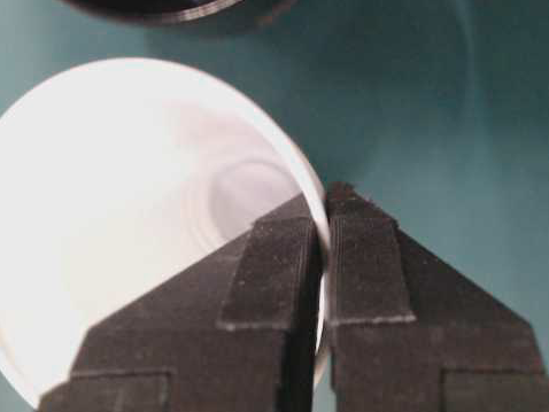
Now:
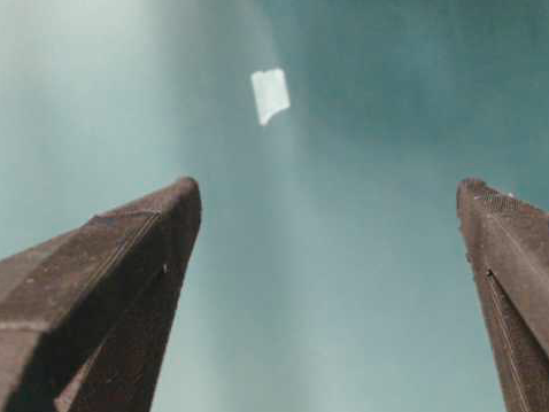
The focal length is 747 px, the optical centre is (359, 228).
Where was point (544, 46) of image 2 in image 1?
out of view
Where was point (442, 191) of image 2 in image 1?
hidden
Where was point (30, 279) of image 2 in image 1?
on the gripper
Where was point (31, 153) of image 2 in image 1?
out of view
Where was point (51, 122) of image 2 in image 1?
out of view
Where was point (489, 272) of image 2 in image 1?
on the gripper
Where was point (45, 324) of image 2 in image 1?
on the gripper
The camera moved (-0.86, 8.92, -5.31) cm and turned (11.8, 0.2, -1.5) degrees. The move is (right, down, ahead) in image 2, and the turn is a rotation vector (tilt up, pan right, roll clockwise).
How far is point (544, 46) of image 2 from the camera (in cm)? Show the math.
Same point in image 1: out of view, so can't triangulate
Depth ≈ 27.3 cm
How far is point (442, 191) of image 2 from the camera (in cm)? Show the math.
Same point in image 1: hidden, so can't triangulate
Depth ≈ 27.2 cm
